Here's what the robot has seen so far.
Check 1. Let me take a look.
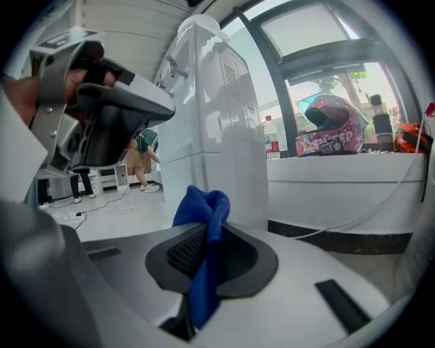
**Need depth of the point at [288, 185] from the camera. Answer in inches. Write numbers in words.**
fifteen inches

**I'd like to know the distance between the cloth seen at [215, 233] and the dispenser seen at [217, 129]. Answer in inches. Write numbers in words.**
seven inches

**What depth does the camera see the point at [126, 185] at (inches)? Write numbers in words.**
ninety inches

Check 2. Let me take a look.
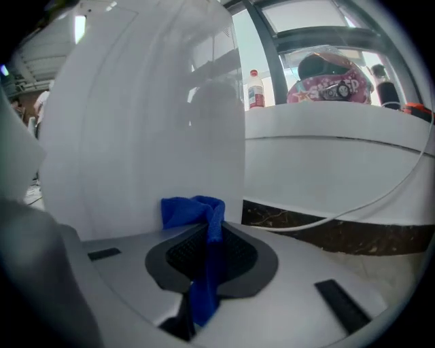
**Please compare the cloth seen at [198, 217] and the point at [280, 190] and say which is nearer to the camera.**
the cloth seen at [198, 217]

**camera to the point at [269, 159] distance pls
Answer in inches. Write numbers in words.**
ten inches

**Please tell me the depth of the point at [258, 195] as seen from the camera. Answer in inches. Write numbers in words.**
twelve inches

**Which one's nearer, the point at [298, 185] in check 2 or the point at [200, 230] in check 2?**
the point at [200, 230] in check 2

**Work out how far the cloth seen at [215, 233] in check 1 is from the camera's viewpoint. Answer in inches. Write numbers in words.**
four inches

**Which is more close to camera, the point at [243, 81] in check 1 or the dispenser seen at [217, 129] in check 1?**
the dispenser seen at [217, 129] in check 1

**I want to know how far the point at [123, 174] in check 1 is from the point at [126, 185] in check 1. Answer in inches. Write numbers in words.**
thirteen inches

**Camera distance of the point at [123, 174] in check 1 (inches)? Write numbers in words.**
ninety inches

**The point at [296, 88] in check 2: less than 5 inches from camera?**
no

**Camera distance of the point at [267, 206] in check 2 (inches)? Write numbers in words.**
ten inches

